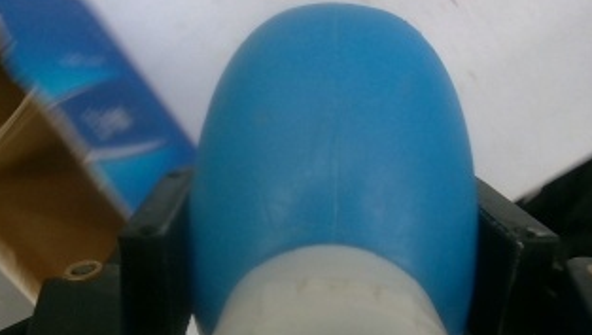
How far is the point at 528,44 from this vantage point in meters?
0.355

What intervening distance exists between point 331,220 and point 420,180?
1.8 centimetres

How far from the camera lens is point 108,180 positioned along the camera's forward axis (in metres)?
0.242

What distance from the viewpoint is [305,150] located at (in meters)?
0.074

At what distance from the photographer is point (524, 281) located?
0.247ft

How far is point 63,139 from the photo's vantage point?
0.360 m

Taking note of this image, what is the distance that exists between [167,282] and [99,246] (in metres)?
0.305

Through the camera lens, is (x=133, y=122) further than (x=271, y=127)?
Yes

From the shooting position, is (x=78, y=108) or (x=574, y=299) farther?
(x=78, y=108)

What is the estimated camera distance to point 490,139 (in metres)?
0.377

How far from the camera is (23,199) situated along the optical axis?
0.296 metres

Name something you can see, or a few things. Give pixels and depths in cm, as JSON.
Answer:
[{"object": "blue bottle", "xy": [333, 152], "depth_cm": 7.4}]

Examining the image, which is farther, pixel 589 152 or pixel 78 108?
pixel 589 152

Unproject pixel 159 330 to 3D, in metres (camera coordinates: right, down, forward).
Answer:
(-0.026, 0.030, 0.075)

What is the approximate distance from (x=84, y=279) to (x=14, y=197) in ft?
0.920

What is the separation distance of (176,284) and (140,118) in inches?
10.87

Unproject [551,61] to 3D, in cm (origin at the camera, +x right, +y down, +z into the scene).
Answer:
(21.4, -8.9, 35.7)

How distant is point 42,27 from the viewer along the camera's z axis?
0.273 meters
